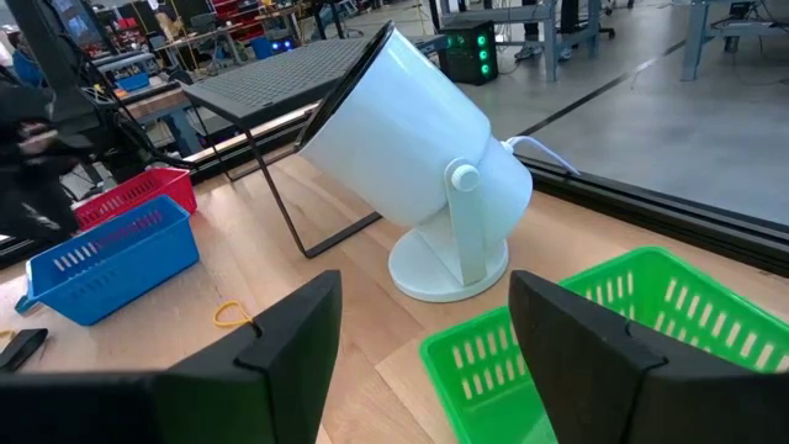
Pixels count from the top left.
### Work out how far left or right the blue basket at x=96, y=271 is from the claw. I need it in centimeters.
Left by 29.6 centimeters.

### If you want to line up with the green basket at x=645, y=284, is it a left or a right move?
Right.

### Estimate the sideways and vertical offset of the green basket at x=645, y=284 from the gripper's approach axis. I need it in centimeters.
Right by 13.8 centimeters, down by 6.2 centimeters.

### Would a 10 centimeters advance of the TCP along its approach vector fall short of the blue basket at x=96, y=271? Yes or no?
Yes.

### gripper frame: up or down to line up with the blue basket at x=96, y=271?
Down.

